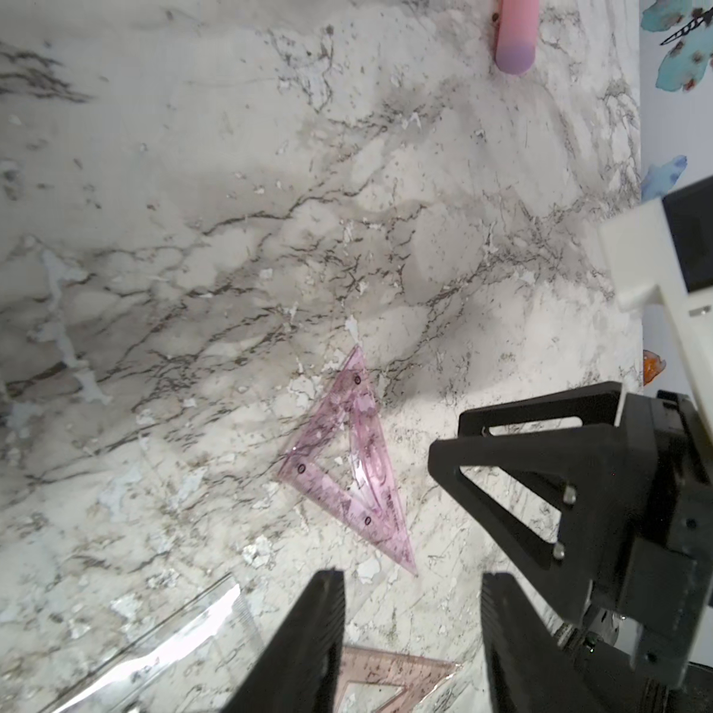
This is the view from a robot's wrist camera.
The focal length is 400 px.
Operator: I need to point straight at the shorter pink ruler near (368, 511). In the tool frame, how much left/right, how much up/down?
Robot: left 2.2 centimeters and down 7.2 centimeters
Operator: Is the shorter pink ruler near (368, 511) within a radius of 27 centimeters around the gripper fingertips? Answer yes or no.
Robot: yes
